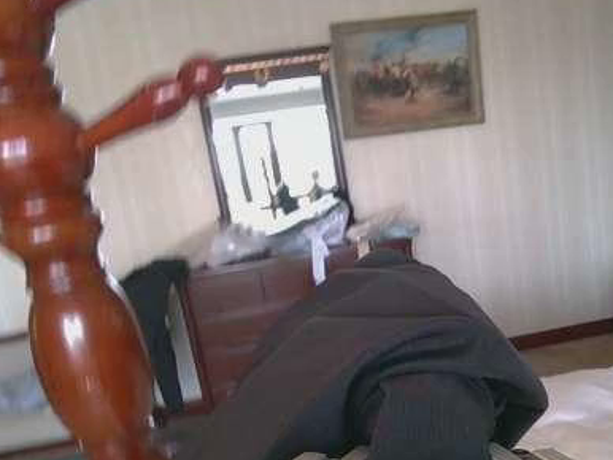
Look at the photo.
From this vantage point, how far off is the point at <505, 86>?
A. 2.4 m
B. 7.8 m
C. 5.3 m
D. 3.6 m
D. 3.6 m
What's the 3D distance the point at <610, 143> to the point at <553, 218>?
A. 1.0 m
B. 0.6 m
C. 1.7 m
B. 0.6 m
How far from the camera would you say the point at <553, 218> is?
A. 3.6 m
B. 1.0 m
C. 0.5 m
D. 1.9 m
A. 3.6 m
Tell me: the point at <610, 143> or the point at <329, 233>, which is nearer the camera?
A. the point at <610, 143>
B. the point at <329, 233>
B. the point at <329, 233>
Say the depth of the point at <305, 129>.
A. 6.0 m
B. 1.2 m
C. 2.0 m
D. 3.5 m
D. 3.5 m
Depth to the point at <283, 200>, please.
A. 12.7 m
B. 1.8 m
C. 6.7 m
D. 3.5 m
D. 3.5 m
Would the point at <291, 62> be more than 2 m from the camera in this shot?
A. No
B. Yes
B. Yes
